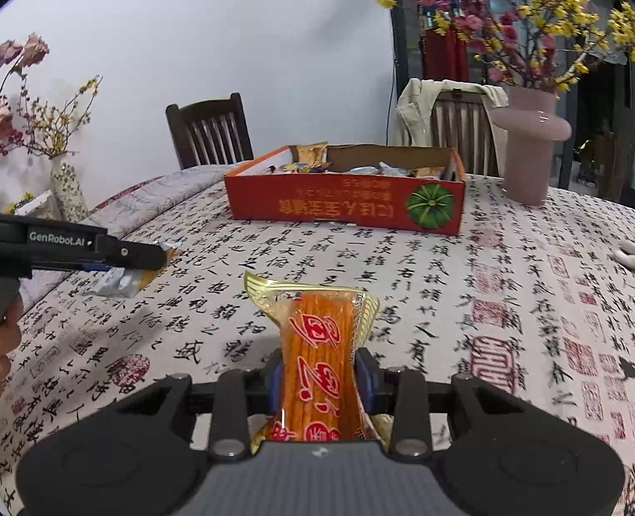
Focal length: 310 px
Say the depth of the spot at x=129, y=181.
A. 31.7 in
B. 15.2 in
A
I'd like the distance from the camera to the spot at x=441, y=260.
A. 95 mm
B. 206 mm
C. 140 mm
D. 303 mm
D
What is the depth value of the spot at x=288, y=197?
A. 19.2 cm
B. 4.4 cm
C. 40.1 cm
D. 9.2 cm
C
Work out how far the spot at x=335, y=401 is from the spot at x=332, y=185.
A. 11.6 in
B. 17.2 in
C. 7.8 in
A
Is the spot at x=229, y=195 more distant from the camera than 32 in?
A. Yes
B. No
B
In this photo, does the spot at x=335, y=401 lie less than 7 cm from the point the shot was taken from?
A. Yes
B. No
B
